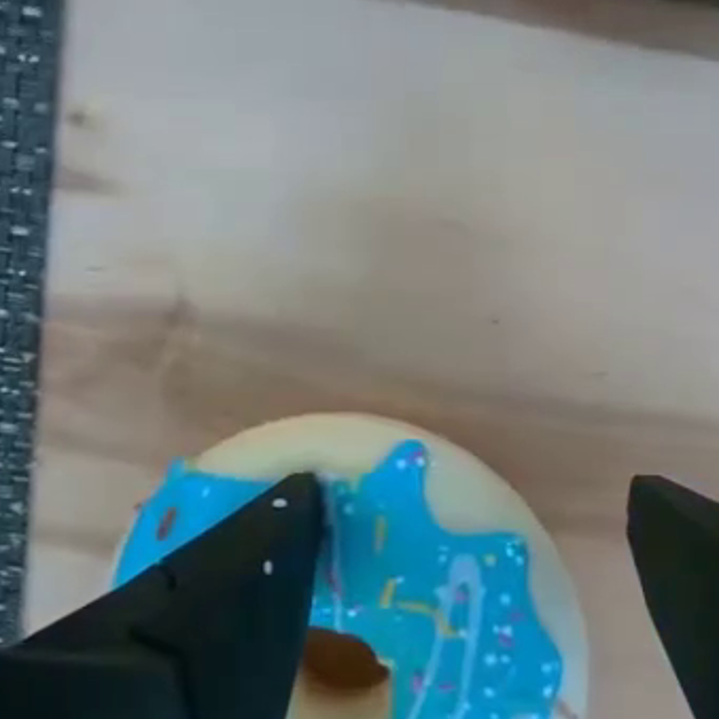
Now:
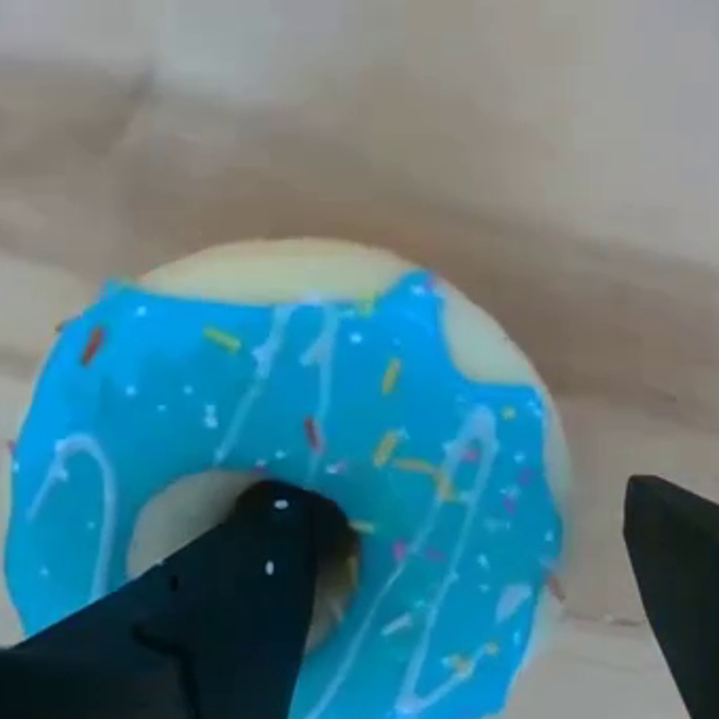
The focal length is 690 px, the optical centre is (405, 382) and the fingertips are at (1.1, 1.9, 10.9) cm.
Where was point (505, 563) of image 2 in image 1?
[510, 694]
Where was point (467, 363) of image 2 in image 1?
[445, 518]
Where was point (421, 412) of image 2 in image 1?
[412, 562]
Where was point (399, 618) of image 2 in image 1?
out of view
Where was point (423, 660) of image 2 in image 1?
out of view
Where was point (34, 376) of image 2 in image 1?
[117, 550]
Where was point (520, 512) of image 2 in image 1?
[516, 647]
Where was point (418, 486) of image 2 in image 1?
[422, 626]
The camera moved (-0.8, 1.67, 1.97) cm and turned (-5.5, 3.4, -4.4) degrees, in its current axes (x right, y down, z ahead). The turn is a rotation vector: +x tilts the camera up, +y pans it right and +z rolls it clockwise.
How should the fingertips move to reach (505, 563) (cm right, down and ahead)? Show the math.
Match in image 1: (510, 694)
Lens distortion: small
With the camera's turn undone = (510, 694) rotated by (5.5, -3.4, 4.4) degrees = (445, 621)
Shift in x = 445 − 505 = -60 px
Pixels from centre = 445 − 405 = 40 px
Depth = (focal length × move right − pixels from centre × move ahead) ÷ shift = (690 × (-0.8) − 40 × 1.97) ÷ (-60) = (-552 − 78.8) ÷ (-60) = -630.8 ÷ (-60) = 10.5 cm
Right of the camera = (x − centre x) × depth ÷ focal length = (505 − 405) × 10.5 ÷ 690 = 1.5 cm
Down from the camera = (y − centre y) × depth ÷ focal length = (563 − 382) × 10.5 ÷ 690 = 2.8 cm
Offset = (right, down, depth) − fingertips = (1.5, 2.8, 10.5) − (1.1, 1.9, 10.9) = (0.4, 0.9, -0.4) cm
Is that point where the fingertips would close? yes
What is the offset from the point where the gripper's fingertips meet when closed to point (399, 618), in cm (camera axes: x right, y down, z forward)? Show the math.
Match in image 1: out of view, so can't triangulate
Estimated depth ≈ 9.5 cm
Right of the camera = (x − centre x) × depth ÷ focal length = (399 − 405) × 9.5 ÷ 690 = -0.1 cm
Down from the camera = (y − centre y) × depth ÷ focal length = (618 − 382) × 9.5 ÷ 690 = 3.2 cm
Offset = (right, down, depth) − fingertips = (-0.1, 3.2, 9.5) − (1.1, 1.9, 10.9) = (-1.2, 1.3, -1.4) cm
Is that point where the fingertips would close? yes
